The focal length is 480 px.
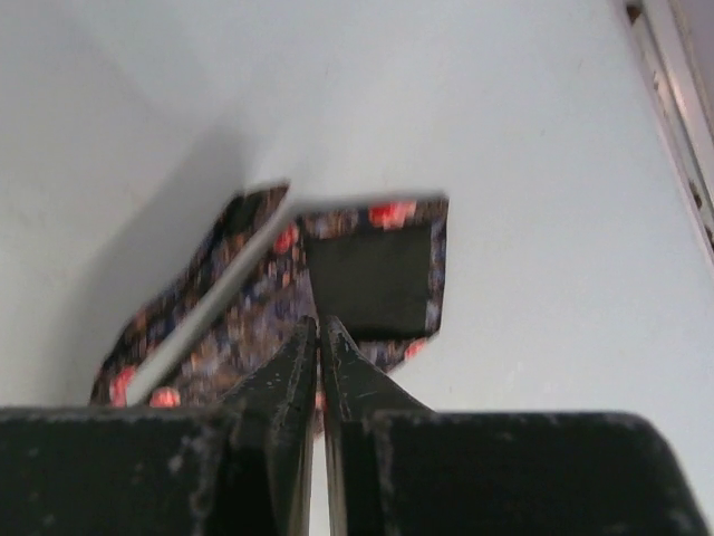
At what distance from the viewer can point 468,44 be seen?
0.158 metres

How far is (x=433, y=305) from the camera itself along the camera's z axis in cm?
19.5

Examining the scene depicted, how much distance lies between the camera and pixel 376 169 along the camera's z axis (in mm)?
168

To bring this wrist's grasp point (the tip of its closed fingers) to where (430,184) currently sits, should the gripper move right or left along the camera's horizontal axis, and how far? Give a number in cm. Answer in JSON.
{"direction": "right", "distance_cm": 3.9}

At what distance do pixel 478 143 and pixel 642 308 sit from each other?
0.123m

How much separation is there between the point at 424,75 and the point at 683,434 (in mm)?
260

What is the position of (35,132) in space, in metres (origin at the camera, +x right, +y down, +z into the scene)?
(-0.097, -0.041, 0.136)

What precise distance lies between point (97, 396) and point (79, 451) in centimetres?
16.9

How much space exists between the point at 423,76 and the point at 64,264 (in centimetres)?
13.5

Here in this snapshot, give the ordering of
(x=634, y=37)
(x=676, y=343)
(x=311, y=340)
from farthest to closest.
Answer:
1. (x=676, y=343)
2. (x=634, y=37)
3. (x=311, y=340)

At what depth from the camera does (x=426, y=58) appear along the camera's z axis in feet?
0.513

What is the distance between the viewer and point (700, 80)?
0.612 ft

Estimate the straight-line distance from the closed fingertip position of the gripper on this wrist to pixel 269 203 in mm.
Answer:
44

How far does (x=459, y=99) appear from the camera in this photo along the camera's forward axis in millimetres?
165

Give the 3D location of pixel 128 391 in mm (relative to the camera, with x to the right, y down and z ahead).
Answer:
(-90, 49, 182)

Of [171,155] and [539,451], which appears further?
[171,155]

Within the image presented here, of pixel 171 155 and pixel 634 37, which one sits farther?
pixel 634 37

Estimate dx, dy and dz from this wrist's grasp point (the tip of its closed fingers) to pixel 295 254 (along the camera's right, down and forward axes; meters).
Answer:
(-0.009, -0.023, 0.019)

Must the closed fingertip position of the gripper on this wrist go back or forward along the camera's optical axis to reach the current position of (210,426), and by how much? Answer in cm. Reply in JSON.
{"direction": "back", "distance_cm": 11.6}

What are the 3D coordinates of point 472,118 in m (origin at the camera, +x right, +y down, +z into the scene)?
(0.039, -0.051, 0.169)

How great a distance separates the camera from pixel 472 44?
15.8 centimetres

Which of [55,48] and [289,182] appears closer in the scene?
[55,48]

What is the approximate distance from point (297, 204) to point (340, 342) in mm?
67

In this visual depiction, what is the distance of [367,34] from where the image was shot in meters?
0.148

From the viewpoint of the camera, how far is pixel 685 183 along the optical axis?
20.7cm

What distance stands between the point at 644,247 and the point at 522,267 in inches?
2.27

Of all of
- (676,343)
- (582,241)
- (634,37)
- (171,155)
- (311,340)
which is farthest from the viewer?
(676,343)
